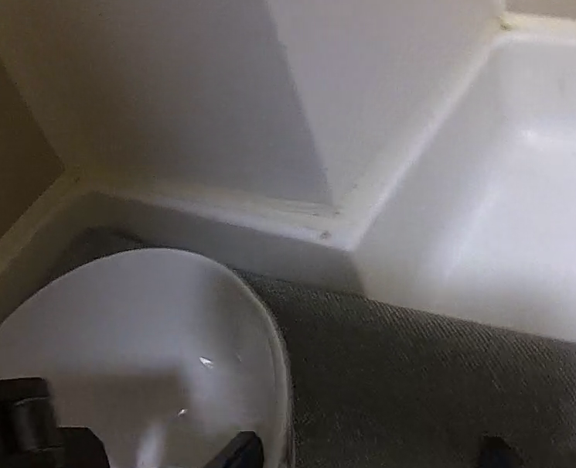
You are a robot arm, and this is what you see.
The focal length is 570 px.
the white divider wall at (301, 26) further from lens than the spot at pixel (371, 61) No
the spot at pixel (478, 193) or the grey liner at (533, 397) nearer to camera The grey liner at (533, 397)
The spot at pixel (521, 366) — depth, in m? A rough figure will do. 0.15 meters
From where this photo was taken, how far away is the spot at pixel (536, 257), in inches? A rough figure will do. 8 inches
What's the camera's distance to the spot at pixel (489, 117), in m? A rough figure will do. 0.23 meters
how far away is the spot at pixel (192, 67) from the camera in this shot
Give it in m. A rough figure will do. 0.17 meters
